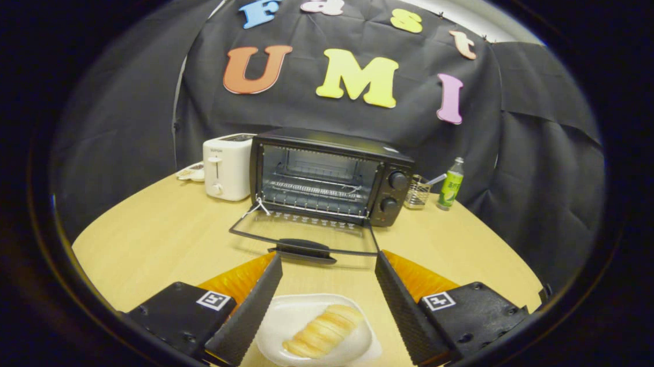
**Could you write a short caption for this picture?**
A robot gripper reaches toward a bread roll on a white plate in front of an open toaster oven.

**Measure the surface at (185, 118) to the green bottle at pixel (451, 184), straight line.**
I'd say 117.6 centimeters.

**How far back from the lens is the surface at (331, 95)?**
That's 70.4 centimeters.

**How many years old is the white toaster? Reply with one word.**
Unknown

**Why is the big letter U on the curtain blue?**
It isn't blue; it's orange-red.

**How far is the white pop-up toaster at pixel (228, 167) from where the picture was taken?**
Estimated at 39.1 centimeters.

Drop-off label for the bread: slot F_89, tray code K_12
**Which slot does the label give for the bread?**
Slot F_89

